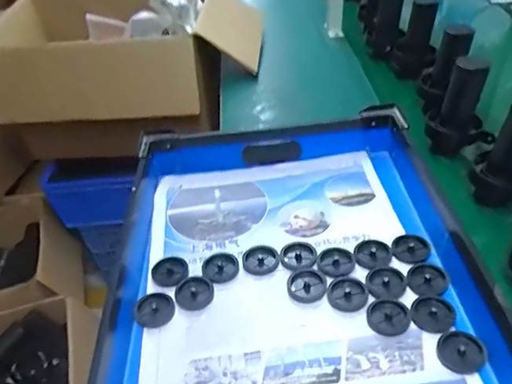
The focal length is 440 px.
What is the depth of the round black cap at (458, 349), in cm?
51.6
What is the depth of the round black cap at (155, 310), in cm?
59.7
